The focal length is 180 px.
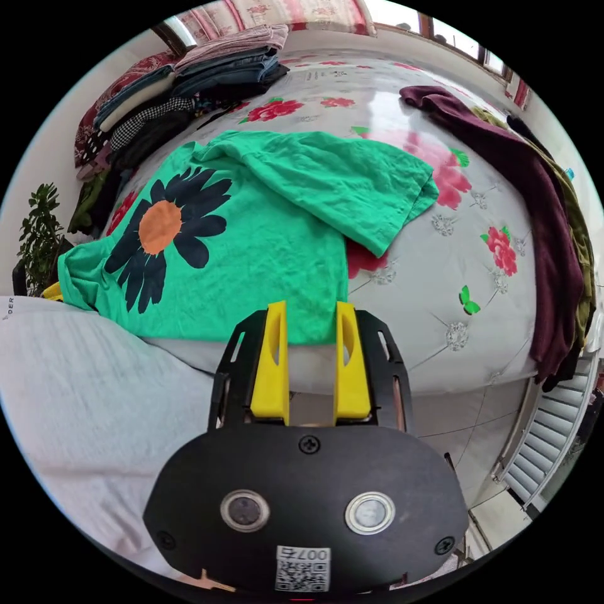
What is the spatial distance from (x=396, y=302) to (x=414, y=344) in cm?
6.0

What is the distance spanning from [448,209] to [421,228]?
0.081 m

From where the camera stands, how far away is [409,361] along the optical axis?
0.657 feet

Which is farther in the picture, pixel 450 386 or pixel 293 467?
pixel 450 386

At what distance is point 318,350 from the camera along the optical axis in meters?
0.204

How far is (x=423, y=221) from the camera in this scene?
0.721ft

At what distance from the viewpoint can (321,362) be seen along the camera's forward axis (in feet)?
0.667

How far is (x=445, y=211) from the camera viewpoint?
21.3 centimetres

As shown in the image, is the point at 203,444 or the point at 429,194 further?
the point at 429,194

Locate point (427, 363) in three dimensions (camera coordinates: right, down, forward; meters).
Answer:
(0.167, 0.074, 0.197)

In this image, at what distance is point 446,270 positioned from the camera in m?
0.205

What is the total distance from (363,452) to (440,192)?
381 millimetres

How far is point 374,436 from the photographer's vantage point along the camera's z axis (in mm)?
45

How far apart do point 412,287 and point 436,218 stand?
136 mm

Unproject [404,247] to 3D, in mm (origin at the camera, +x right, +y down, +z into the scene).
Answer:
(145, -88, 221)

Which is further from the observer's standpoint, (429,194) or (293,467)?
(429,194)

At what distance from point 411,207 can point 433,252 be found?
2.97 inches

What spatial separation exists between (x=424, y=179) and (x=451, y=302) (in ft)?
0.668

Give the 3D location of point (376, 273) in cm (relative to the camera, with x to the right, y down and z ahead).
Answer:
(9.8, -4.7, 22.3)

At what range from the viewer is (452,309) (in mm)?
195

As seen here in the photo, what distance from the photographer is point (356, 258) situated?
23.0 cm
